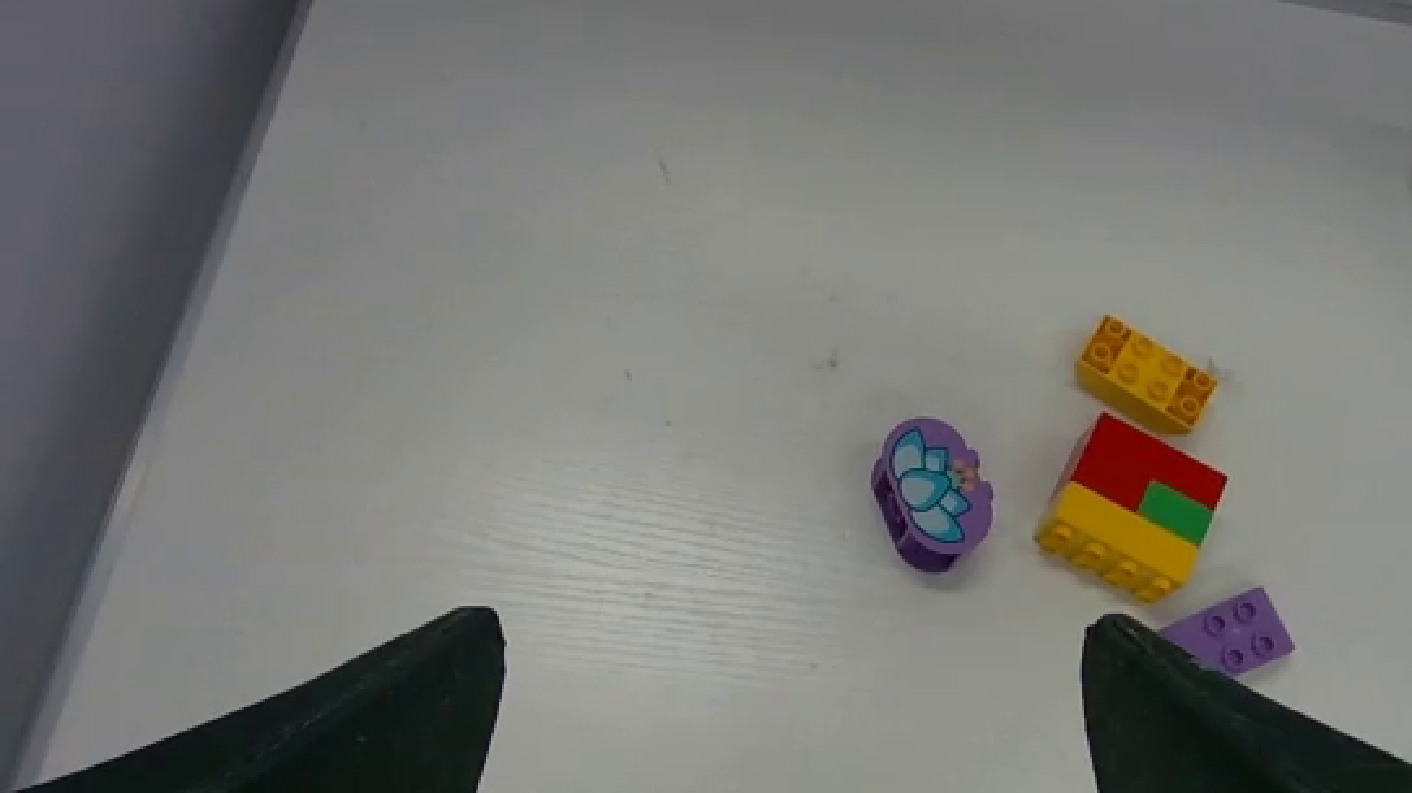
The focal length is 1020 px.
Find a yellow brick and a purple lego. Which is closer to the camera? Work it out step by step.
Yellow brick: at (1124, 365), depth ~ 47.2 cm
Purple lego: at (932, 495), depth ~ 42.8 cm
Compare the depths: 42.8 < 47.2
Answer: purple lego
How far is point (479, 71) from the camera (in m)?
0.514
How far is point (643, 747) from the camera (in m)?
0.414
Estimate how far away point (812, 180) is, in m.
0.513
